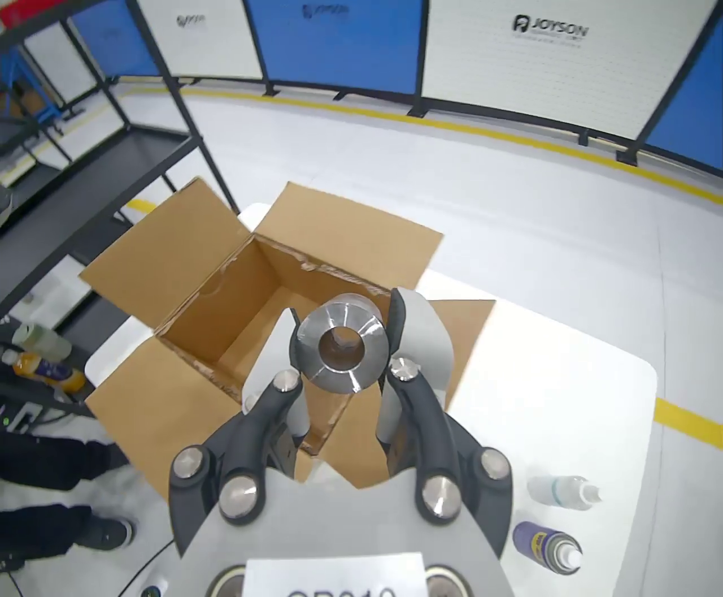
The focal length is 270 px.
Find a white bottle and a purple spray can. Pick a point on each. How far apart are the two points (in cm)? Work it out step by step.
White bottle: at (561, 490), depth ~ 32.8 cm
Purple spray can: at (545, 543), depth ~ 29.9 cm
Difference in the image plane ~ 5.8 cm
Depth difference = 32.8 - 29.9 = 2.9 cm
Distance = sqrt(difference in the image plane**2 + depth difference**2) = sqrt(5.8**2 + 2.9**2) = 6.5 cm
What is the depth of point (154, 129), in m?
0.773
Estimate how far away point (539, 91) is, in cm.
169.6
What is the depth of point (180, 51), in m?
2.588
